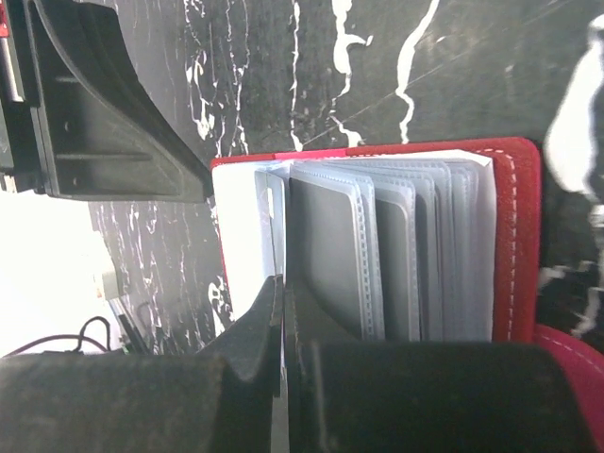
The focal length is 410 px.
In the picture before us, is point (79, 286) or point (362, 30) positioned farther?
point (79, 286)

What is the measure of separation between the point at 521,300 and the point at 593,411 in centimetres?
2.4

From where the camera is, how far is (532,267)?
87mm

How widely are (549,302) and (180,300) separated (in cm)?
29.5

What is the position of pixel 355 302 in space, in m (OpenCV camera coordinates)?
(0.014, 0.021, 0.112)

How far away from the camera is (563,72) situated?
78 mm

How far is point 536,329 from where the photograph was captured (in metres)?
0.091

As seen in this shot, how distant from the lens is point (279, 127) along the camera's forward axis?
16.1cm

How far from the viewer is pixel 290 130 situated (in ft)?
0.507

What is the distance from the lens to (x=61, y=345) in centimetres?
77.9

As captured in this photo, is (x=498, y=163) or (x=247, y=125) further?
(x=247, y=125)

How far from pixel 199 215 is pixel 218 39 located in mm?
108

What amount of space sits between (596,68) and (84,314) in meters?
0.951

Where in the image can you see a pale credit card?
(247, 236)

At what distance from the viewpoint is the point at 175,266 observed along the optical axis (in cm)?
32.8

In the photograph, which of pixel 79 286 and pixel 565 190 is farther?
pixel 79 286

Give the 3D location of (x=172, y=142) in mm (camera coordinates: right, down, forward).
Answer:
(-69, -45, 215)

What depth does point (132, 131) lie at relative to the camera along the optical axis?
209 millimetres
